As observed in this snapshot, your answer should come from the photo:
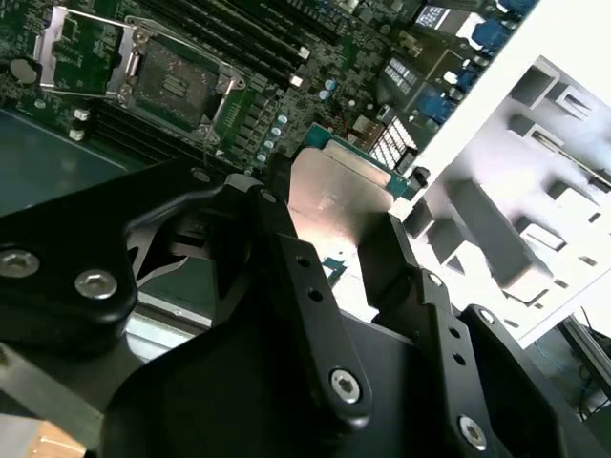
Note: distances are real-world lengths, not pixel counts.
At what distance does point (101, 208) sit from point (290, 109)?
0.884ft

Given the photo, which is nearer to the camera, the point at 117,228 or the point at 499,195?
the point at 117,228

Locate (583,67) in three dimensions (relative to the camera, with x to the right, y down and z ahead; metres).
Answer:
(0.237, -0.136, 0.317)

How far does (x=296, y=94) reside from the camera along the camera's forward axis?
1.049ft

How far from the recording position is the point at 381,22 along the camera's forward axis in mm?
289

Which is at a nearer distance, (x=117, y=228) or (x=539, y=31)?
(x=117, y=228)

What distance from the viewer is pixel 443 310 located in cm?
10.4

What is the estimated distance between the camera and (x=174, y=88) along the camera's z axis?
31.8 centimetres

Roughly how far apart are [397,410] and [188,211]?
67 mm

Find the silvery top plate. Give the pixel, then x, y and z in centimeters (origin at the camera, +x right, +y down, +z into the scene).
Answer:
(334, 204), at (1.2, -0.9, 14.8)

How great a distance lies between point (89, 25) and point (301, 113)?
0.18m

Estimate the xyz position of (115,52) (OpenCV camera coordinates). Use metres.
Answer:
(-0.153, -0.142, 0.305)

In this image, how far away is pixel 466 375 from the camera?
80mm

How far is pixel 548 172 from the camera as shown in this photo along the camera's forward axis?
0.37m

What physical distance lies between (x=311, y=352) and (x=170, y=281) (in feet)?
0.76

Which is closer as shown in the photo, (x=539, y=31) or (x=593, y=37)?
(x=539, y=31)

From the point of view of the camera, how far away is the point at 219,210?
10.3 cm

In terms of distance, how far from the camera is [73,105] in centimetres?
32.8
